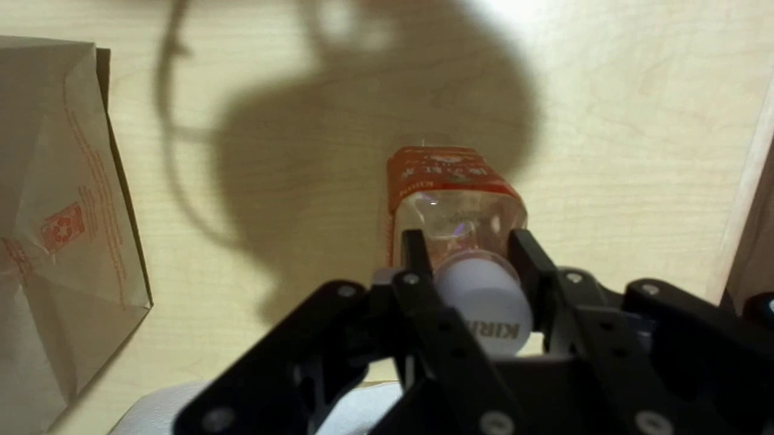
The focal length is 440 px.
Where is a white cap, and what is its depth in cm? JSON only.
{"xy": [476, 280], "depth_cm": 14.2}
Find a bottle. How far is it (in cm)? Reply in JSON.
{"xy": [452, 200], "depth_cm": 18.1}
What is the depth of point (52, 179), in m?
0.272
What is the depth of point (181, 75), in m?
0.323
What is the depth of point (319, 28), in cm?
31.0
